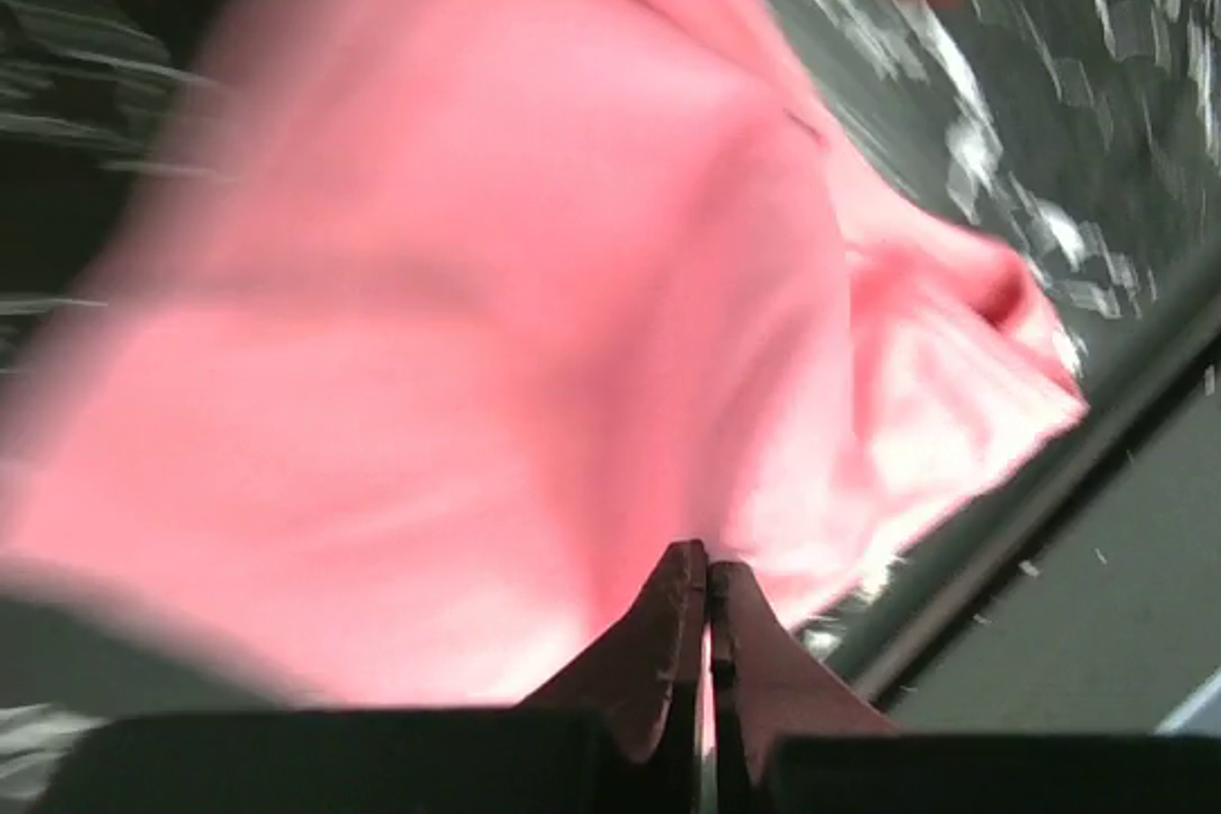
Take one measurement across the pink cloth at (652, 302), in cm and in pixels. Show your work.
Actual span: about 23.4 cm
Edges: (109, 302), (1044, 302)
Apparent span = 1044 - 109 = 935 px
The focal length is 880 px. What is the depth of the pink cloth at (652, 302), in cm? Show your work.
Depth = focal length * actual span / apparent span = 880 * 23.4 / 935 = 22.0 cm
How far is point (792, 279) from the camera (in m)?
0.192
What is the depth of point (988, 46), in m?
0.221
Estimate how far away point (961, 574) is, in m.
0.308
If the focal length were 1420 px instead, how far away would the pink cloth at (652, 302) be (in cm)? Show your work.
Depth = focal length * actual span / apparent span = 1420 * 23.4 / 935 = 35.5 cm
